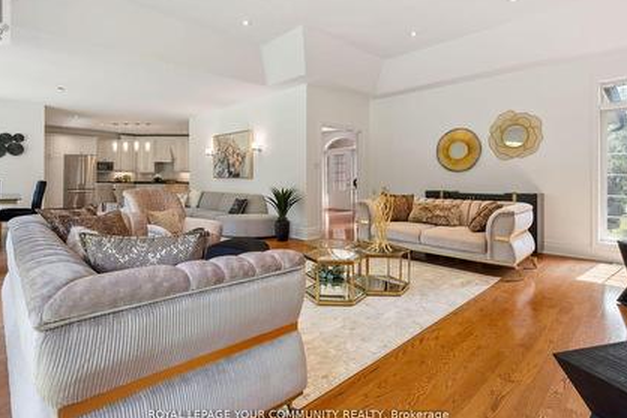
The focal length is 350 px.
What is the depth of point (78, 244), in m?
1.810
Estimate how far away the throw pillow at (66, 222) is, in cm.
232.6
